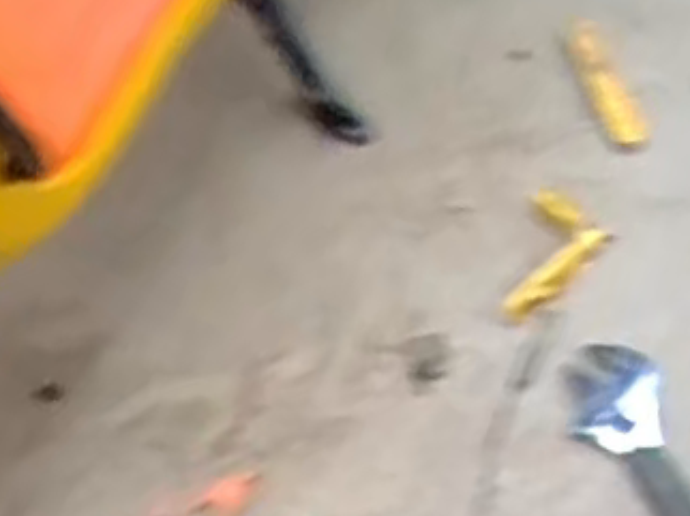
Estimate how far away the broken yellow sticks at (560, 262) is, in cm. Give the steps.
Opposite edges: (587, 214), (501, 310)
True span ≈ 9.9 cm
Span in the image = √((587 - 501)² + (310 - 214)²) = 129 px
Focal length ≈ 1260 px
Distance from the camera = focal length · true span / span in the image = 1260 · 9.9 / 129 = 96.7 cm
